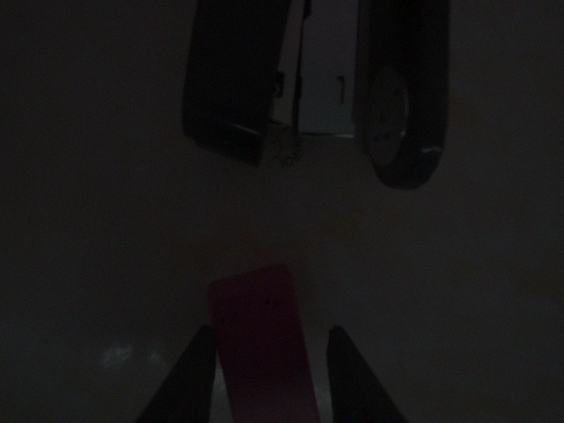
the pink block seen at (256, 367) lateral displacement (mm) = 5 left
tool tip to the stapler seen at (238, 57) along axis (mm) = 20
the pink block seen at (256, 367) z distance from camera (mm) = 95
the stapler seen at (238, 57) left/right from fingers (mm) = 9 left
